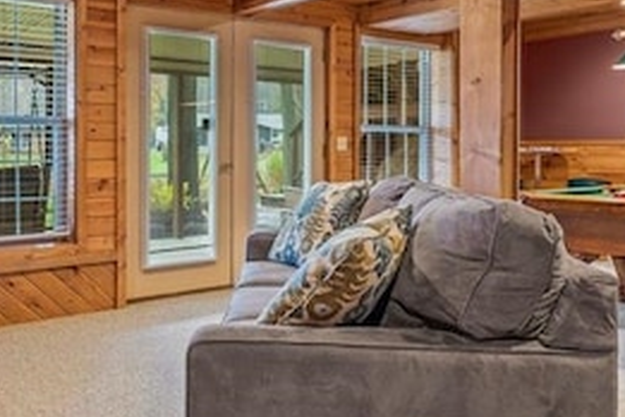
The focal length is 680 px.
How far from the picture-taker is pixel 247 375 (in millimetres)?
1649

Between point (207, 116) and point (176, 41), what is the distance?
59cm

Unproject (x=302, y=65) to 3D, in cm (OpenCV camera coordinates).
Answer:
(-11, -118, 559)

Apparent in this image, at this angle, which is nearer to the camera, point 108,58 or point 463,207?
point 463,207

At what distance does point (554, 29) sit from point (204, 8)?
12.8ft

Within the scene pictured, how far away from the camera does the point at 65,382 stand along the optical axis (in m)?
3.12

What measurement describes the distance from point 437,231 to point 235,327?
57cm

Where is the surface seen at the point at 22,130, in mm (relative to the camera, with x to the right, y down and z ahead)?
(-1867, -498, 4131)

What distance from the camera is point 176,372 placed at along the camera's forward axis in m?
3.33

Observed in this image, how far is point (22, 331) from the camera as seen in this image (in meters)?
3.91

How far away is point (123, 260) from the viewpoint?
178 inches

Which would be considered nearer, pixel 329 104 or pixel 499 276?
pixel 499 276

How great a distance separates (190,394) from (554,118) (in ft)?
21.1

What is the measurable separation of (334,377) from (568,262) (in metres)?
0.67

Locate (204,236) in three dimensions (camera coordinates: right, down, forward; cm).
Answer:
(-84, 20, 511)

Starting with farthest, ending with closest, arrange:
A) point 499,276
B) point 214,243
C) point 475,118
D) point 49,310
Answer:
point 214,243, point 49,310, point 475,118, point 499,276

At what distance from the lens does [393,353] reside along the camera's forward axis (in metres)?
1.66

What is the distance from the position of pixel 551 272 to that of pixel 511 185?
181 cm

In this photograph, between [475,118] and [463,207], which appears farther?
[475,118]

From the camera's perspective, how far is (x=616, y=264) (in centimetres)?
526

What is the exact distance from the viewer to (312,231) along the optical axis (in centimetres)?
321

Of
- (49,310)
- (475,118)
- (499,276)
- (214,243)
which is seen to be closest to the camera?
(499,276)

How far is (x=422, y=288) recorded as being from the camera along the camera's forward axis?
5.83 ft
